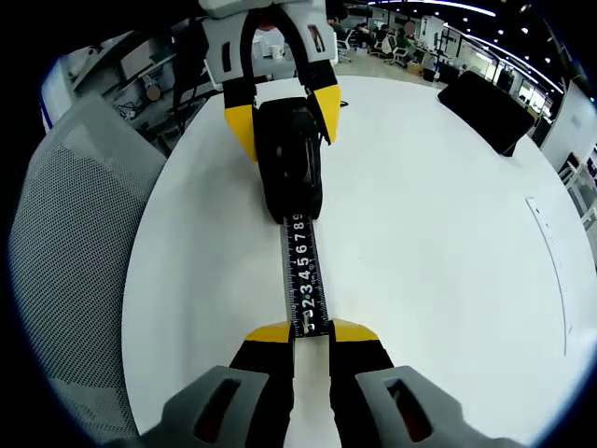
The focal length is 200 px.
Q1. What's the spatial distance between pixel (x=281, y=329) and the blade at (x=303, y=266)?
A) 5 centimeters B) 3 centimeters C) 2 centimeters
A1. A

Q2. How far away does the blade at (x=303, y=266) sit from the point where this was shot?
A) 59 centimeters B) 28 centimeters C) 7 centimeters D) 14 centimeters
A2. D

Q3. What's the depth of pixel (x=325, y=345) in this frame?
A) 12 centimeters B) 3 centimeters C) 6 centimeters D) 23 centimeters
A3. A

